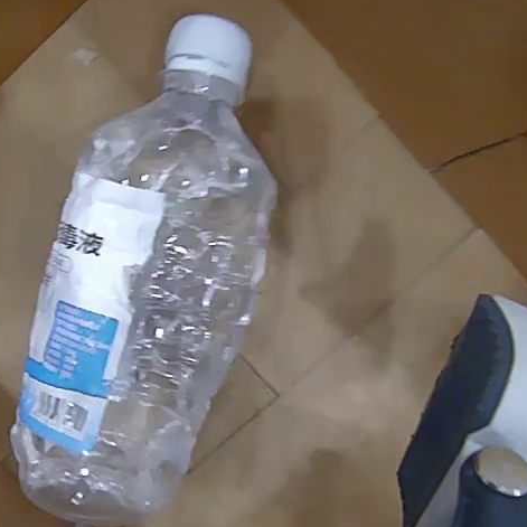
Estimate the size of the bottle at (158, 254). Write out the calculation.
Physical span ≈ 18.5 cm
Edge pixels: (86, 525), (221, 17)
Apparent span = sqrt((221 - 86)^2 + (525 - 17)^2) = 526 px
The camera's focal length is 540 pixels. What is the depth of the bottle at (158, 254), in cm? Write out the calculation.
Distance = focal length * physical span / apparent span = 540 * 18.5 / 526 = 19.0 cm
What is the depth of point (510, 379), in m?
0.078
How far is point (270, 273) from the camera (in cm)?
23.6
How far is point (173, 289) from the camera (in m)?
0.193
